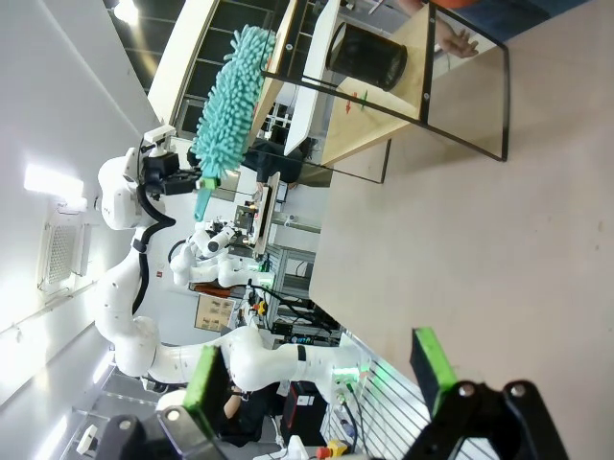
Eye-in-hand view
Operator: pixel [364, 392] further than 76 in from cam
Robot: no
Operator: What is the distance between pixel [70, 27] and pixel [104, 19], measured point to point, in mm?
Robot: That's roughly 523 mm.
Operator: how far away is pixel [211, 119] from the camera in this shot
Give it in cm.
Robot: 59.4 cm, roughly.
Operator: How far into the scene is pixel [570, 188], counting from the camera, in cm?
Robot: I'd say 32.1 cm.
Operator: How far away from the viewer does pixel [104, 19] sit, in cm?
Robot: 205.3 cm.
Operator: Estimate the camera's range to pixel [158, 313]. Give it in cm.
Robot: 502.9 cm or so.
